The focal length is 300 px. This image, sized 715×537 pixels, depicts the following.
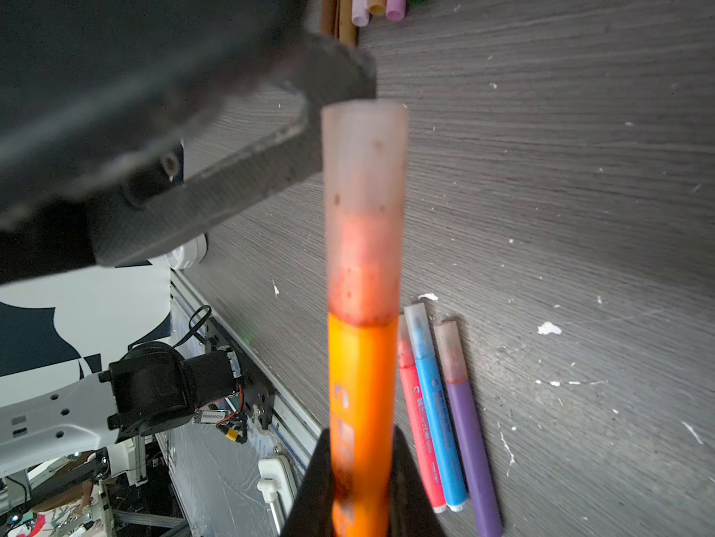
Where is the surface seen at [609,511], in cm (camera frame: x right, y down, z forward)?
(13.0, 11.7, 15.1)

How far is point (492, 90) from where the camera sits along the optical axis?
0.564 feet

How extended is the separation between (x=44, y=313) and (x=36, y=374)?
0.365ft

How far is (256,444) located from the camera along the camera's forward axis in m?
0.418

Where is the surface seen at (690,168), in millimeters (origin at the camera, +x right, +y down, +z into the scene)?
(138, -39, 122)

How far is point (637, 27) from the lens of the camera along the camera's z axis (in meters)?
0.130

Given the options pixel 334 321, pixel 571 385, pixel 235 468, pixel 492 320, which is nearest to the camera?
pixel 334 321

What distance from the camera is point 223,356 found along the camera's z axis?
419mm

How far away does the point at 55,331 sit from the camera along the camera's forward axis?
0.544 m

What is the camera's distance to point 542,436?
170 mm

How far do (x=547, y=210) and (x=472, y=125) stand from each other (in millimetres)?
65

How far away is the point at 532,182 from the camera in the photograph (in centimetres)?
16.2

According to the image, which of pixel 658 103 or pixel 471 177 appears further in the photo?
pixel 471 177

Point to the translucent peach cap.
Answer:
(364, 186)

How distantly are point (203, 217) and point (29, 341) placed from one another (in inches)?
27.86

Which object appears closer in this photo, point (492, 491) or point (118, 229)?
point (118, 229)

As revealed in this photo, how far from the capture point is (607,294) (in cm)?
14.4

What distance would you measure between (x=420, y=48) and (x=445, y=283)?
14.9 cm
